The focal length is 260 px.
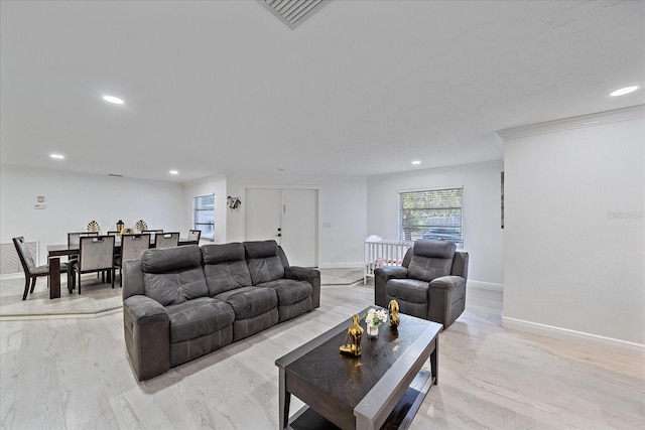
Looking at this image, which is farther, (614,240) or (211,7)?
(614,240)

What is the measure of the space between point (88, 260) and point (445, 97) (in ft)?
18.5

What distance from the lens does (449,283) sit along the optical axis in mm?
3088

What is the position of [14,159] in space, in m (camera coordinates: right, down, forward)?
(-5.76, -1.04, 4.87)

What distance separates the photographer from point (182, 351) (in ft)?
7.73

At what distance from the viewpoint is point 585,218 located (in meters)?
2.75

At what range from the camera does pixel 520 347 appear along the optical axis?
269cm

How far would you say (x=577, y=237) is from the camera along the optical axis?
2.78 metres

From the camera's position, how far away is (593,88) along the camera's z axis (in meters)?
2.14

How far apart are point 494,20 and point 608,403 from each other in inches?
108

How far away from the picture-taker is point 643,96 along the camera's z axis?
90.4 inches

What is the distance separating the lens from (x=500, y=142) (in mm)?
3572

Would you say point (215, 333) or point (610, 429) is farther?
point (215, 333)

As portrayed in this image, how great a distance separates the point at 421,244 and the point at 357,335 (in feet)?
8.53

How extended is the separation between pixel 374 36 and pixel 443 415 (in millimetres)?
2484

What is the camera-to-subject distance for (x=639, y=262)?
252 cm

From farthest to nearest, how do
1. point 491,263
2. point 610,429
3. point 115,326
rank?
1. point 491,263
2. point 115,326
3. point 610,429

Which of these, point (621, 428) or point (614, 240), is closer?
point (621, 428)

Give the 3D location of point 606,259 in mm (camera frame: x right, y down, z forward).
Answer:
(2894, 452, 2654)

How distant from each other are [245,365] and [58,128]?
11.5 ft

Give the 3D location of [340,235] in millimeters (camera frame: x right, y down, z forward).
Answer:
(450, 514, 6641)

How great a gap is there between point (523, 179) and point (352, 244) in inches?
162

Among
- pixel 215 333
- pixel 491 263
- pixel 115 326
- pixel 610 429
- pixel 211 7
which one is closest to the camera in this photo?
pixel 211 7
